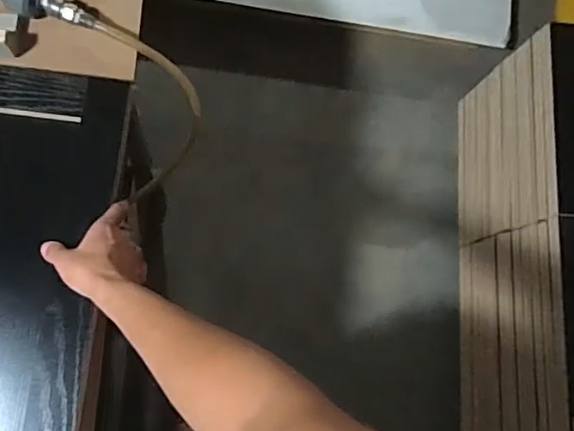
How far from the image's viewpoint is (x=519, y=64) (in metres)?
1.247

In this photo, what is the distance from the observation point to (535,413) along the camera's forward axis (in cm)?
109.5

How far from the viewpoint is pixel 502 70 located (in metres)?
1.325

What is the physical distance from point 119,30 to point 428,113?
1.149m

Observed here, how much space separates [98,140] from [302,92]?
0.897m

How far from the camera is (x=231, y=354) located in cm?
40.3

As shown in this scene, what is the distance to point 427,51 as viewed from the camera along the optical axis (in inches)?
63.97

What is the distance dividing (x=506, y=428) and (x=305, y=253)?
615mm

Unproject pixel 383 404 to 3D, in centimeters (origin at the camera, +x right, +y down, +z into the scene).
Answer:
(23.5, 47.4, 141.3)

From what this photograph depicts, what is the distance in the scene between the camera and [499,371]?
1224mm

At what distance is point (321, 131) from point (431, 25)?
1.531ft

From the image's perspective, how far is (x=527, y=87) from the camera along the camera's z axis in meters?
1.215

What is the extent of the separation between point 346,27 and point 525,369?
1.007 metres

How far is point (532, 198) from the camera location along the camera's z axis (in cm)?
116.8

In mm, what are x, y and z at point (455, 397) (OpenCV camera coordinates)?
(403, 440, 1386)

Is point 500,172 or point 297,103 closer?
point 500,172

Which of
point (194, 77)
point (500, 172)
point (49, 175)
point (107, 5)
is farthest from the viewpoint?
point (194, 77)

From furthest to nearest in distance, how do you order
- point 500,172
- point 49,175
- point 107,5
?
point 500,172
point 107,5
point 49,175

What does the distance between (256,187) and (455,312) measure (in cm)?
60.2

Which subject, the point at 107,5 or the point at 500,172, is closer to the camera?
the point at 107,5

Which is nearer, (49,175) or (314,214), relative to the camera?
(49,175)

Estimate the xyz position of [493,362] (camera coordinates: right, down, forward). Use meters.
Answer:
(0.443, 0.319, 1.249)

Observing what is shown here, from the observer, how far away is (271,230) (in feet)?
4.945
